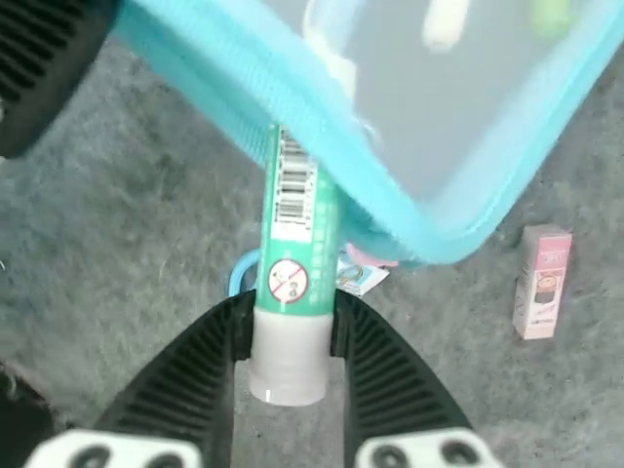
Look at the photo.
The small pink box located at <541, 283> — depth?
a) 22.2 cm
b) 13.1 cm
a
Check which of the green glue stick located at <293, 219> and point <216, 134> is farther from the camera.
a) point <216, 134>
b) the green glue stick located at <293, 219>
a
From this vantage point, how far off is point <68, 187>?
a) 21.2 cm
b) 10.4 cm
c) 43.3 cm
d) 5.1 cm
a
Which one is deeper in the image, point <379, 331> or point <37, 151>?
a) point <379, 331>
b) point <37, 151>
b
